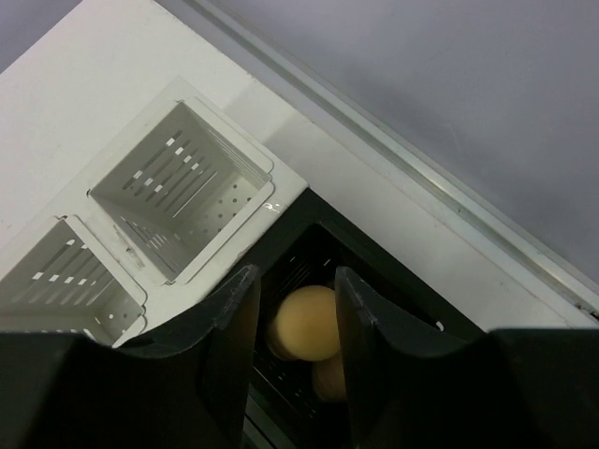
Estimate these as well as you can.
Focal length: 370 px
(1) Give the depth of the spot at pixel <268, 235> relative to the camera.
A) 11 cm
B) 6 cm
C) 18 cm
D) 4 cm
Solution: C
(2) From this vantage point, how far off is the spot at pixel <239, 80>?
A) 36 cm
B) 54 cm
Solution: A
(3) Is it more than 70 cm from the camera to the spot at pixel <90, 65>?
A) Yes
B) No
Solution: B
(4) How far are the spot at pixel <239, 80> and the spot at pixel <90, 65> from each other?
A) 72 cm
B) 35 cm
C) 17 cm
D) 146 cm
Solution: C
